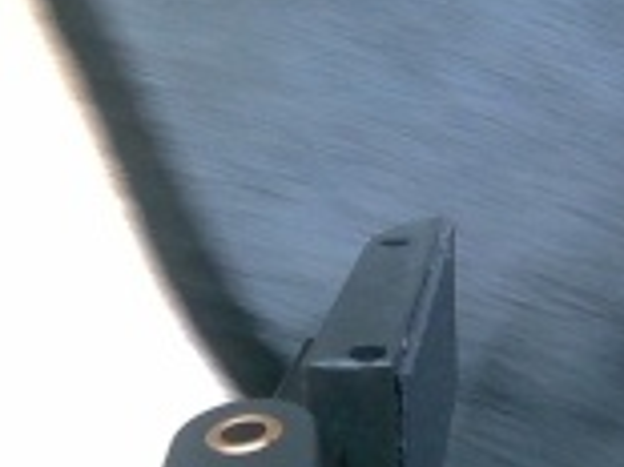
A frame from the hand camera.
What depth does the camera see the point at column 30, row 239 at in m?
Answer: 0.149
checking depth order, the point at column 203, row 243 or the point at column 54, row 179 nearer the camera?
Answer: point at column 203, row 243
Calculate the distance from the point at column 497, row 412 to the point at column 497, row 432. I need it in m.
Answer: 0.003
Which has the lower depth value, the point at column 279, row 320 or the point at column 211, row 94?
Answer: point at column 279, row 320
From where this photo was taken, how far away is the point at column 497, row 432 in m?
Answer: 0.112
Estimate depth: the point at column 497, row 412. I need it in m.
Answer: 0.114
